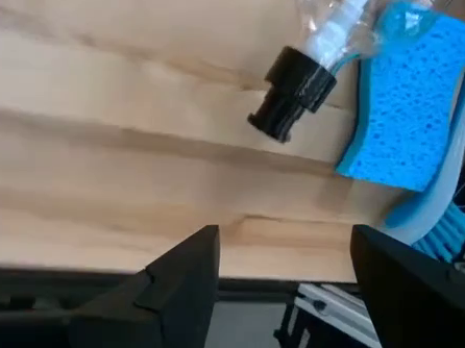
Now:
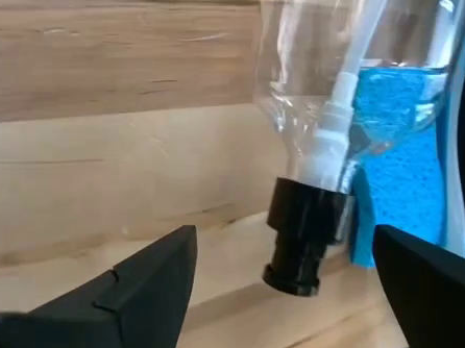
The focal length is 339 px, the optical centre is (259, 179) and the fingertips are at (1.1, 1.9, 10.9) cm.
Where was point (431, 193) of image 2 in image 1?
[430, 143]
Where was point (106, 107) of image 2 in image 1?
out of view
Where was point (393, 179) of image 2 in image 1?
[394, 110]
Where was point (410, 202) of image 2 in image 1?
[405, 139]
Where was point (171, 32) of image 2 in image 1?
out of view
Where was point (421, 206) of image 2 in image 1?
[416, 149]
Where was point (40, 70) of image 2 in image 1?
out of view
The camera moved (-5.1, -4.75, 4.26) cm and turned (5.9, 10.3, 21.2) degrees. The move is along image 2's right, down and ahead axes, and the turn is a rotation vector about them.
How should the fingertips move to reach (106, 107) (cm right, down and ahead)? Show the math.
Same point in image 1: out of view, so can't triangulate
Depth by eye: about 14.6 cm
Right of the camera = (x - centre x) * depth / focal length = (106 - 259) * 14.6 / 339 = -6.6 cm
Down from the camera = (y - centre y) * depth / focal length = (107 - 179) * 14.6 / 339 = -3.1 cm
From the fingertips = (right, down, depth) - fingertips = (-6.6, -3.1, 14.6) - (1.1, 1.9, 10.9) = (-7.7, -5.0, 3.7) cm
Is that point where the fingertips would close? no
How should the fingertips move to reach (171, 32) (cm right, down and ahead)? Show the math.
Same point in image 1: out of view, so can't triangulate
Depth by eye: about 15.4 cm
Right of the camera = (x - centre x) * depth / focal length = (171 - 259) * 15.4 / 339 = -4.0 cm
Down from the camera = (y - centre y) * depth / focal length = (32 - 179) * 15.4 / 339 = -6.7 cm
From the fingertips = (right, down, depth) - fingertips = (-4.0, -6.7, 15.4) - (1.1, 1.9, 10.9) = (-5.1, -8.6, 4.5) cm
Is that point where the fingertips would close? no
